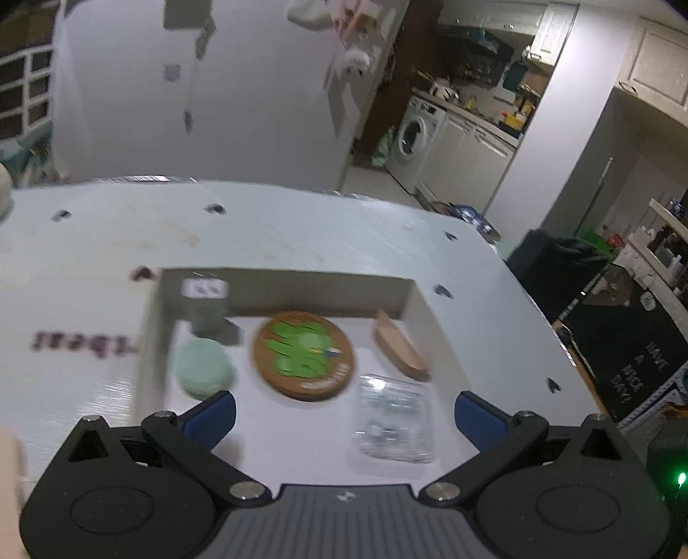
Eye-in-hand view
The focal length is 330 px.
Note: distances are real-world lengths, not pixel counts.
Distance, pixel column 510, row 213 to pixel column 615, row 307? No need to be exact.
approx 0.79 m

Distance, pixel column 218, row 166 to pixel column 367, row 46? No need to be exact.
approx 0.65 m

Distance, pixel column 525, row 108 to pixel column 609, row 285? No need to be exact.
approx 1.27 m

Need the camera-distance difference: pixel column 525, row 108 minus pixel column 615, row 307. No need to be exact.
Around 0.60 m, I think.

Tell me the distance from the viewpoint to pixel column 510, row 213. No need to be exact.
Somewhere near 1.69 m.

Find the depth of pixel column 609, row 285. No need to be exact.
Looks like 1.17 m.

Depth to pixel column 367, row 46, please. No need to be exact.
I'd say 0.88 m.

